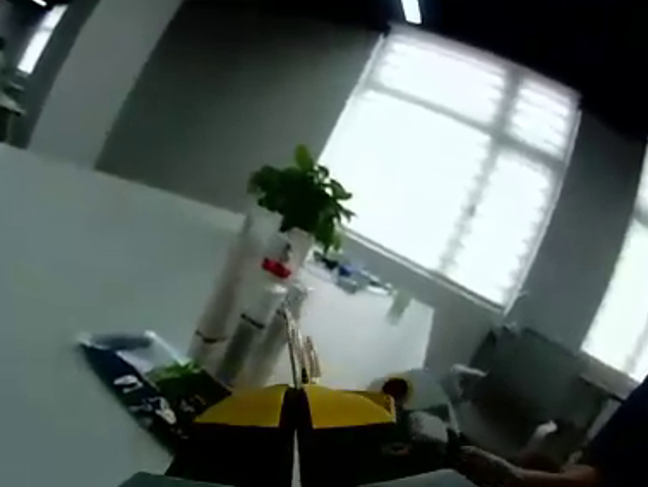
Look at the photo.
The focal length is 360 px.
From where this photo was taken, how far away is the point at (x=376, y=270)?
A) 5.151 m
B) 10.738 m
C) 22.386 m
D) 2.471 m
D
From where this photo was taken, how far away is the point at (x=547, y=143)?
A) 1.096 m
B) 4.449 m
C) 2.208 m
C
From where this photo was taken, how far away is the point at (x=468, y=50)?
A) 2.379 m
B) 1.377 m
A
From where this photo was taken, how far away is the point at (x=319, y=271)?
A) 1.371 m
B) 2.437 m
A
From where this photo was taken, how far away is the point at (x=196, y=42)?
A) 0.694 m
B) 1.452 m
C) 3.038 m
C
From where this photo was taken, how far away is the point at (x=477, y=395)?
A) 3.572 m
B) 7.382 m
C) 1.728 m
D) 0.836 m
C
